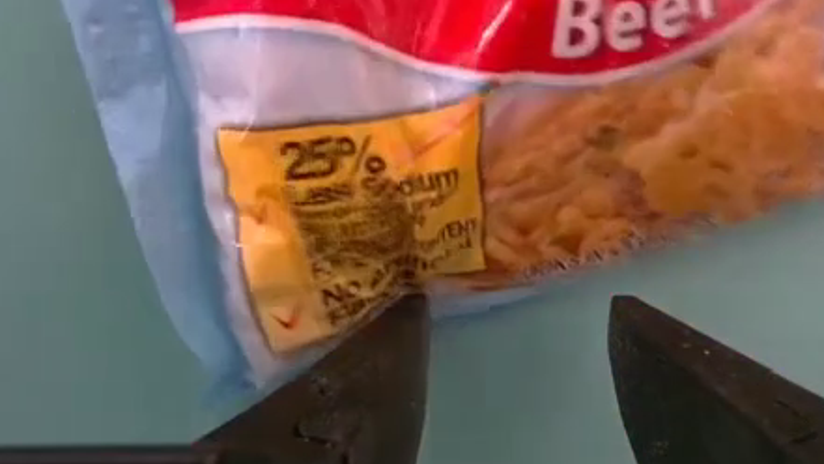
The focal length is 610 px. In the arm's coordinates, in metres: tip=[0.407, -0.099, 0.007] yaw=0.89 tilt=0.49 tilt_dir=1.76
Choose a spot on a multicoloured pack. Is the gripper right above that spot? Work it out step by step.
Multicoloured pack: at (456, 79)
Spot straight below the gripper: (496, 312)
Gap right in the picture ≈ -0.016 m
Gap up in the picture ≈ 0.039 m
Picture right, in the arm's axes = (cos(yaw), sin(yaw)) = (cos(0.89), sin(0.89)) = (0.629, 0.777)
Picture up, in the arm's axes = (-sin(yaw), cos(yaw)) = (-0.777, 0.629)
Move = gap right * picture right + gap up * picture up = -0.016 * (0.629, 0.777) + 0.039 * (-0.777, 0.629) = (-0.040, 0.012) m
Target = tip + move = (0.407, -0.099) + (-0.040, 0.012) = (0.367, -0.087) m
Length of the move = sqrt((-0.040)^2 + 0.012^2) = 0.042 m
Lined up (within 0.02 m)? 0.042 >= 0.02, so no
